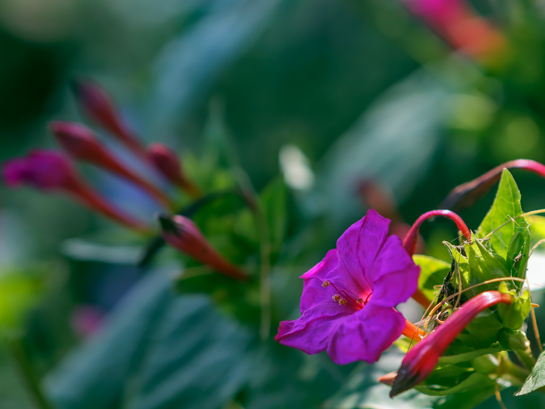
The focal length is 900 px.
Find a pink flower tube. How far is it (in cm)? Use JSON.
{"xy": [441, 341], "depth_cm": 15.5}
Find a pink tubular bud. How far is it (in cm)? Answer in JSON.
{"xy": [61, 180], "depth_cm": 24.1}
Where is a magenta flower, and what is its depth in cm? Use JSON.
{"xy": [354, 295], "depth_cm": 16.8}
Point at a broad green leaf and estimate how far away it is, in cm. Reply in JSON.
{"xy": [157, 372], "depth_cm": 24.6}
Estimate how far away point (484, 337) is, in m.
0.166
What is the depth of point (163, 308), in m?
0.260
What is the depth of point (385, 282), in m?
0.155
